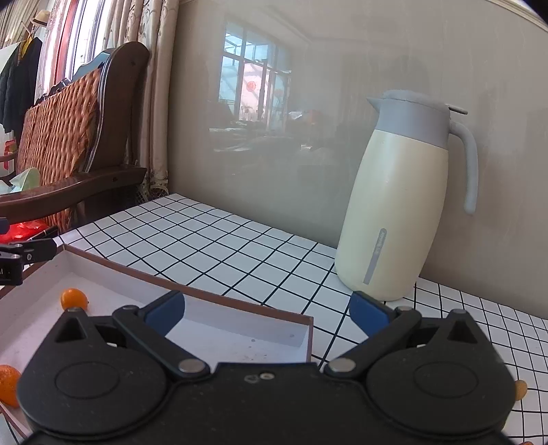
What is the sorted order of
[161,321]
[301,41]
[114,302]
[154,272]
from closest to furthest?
[161,321] < [114,302] < [154,272] < [301,41]

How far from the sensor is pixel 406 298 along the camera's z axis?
328 mm

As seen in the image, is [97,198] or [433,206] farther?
[97,198]

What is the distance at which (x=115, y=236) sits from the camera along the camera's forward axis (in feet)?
1.293

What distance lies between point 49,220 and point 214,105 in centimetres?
60.8

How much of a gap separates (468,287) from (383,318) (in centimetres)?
42.1

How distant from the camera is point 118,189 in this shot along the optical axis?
551 mm

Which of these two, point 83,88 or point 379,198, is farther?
point 83,88

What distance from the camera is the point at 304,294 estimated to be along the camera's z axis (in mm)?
325

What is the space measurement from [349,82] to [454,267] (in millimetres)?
374

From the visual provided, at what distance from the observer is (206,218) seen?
50.2cm

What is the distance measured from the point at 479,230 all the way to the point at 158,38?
2.675ft

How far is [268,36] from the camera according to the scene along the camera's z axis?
1.312 feet

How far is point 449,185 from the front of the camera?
337mm

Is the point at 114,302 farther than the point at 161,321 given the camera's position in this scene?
Yes

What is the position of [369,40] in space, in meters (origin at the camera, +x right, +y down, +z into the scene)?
(0.173, -0.328, 0.318)

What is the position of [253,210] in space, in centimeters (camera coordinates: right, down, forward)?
(-3.1, -4.9, 54.9)

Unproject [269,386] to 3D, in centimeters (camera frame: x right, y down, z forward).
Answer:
(0.0, 3.5, 5.1)

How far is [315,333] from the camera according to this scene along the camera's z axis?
0.266m

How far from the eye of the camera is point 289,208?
19.87 inches

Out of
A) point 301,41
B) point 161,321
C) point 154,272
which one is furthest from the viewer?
point 301,41

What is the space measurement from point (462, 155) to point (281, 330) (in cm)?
38.1

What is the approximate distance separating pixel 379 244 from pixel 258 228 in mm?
249
